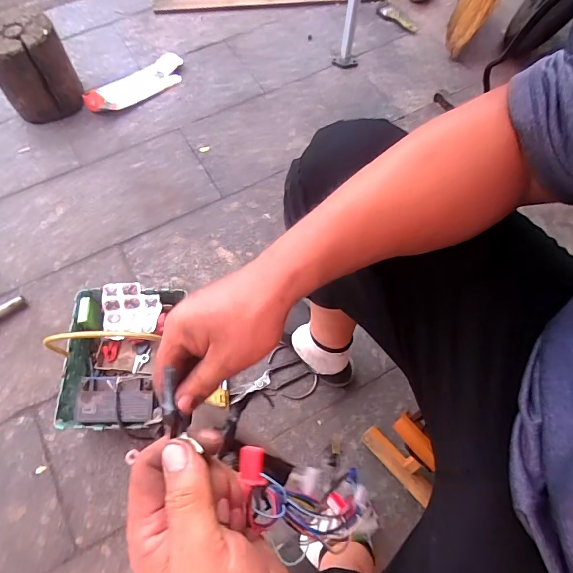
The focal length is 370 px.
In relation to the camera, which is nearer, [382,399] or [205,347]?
[205,347]

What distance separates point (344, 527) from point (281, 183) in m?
0.892

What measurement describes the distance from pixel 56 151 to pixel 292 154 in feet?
2.287

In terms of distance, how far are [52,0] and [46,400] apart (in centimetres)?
180.4

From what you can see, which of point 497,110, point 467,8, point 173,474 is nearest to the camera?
point 173,474

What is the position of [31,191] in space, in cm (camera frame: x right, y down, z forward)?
(-72.0, -26.5, 102.6)

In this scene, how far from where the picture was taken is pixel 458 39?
1309 millimetres

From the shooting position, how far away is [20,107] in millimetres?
1118

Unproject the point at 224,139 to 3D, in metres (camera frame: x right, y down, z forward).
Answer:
(-0.190, -0.431, 1.129)

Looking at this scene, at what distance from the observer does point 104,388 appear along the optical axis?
0.668 metres

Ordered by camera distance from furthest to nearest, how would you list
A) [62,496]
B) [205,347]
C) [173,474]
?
[62,496] > [205,347] > [173,474]

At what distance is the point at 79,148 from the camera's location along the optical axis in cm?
109.7

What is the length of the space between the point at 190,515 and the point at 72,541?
0.683 m

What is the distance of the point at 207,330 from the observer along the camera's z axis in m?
0.272

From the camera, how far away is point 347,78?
4.251ft

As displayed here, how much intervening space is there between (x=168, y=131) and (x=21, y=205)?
18.43 inches

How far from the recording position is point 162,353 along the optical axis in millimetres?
280

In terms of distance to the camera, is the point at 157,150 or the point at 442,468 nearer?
the point at 442,468

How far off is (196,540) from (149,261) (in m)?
0.835

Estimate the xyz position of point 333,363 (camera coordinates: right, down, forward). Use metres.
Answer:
(0.087, 0.150, 0.720)

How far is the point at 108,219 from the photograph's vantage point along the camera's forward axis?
3.258 ft

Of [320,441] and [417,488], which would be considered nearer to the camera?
[417,488]

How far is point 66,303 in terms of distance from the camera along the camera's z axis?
0.868 meters
